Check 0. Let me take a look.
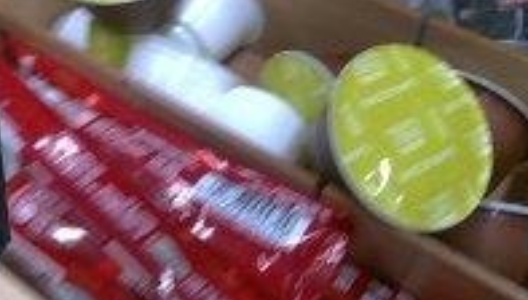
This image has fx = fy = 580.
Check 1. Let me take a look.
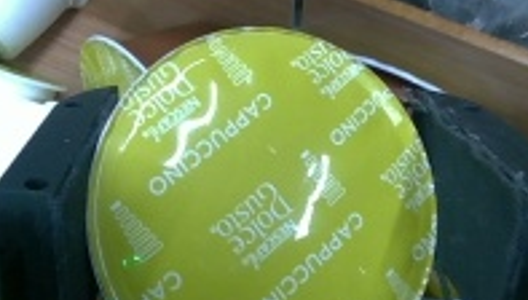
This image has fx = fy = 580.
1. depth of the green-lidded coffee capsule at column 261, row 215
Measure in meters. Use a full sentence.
The depth at the green-lidded coffee capsule at column 261, row 215 is 0.071 m.
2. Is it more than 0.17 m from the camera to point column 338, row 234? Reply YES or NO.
NO
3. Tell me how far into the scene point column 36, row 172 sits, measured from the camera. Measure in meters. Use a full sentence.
As far as I can tell, point column 36, row 172 is 0.069 m from the camera.
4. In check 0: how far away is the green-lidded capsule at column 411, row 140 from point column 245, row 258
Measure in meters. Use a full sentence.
Point column 245, row 258 and the green-lidded capsule at column 411, row 140 sit about 0.056 m from each other.
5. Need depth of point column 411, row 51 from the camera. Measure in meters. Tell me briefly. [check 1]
The depth at point column 411, row 51 is 0.112 m.
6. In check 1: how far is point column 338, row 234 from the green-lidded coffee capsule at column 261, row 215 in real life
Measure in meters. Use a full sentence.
The 3D distance between the green-lidded coffee capsule at column 261, row 215 and point column 338, row 234 comes to 0.011 m.
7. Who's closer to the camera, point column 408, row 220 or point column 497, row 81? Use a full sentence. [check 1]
In the depth comparison of point column 408, row 220 and point column 497, row 81, the closer one is point column 408, row 220.
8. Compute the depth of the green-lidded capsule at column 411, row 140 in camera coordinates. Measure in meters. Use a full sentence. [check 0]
From the lens, the green-lidded capsule at column 411, row 140 is about 0.163 m away.
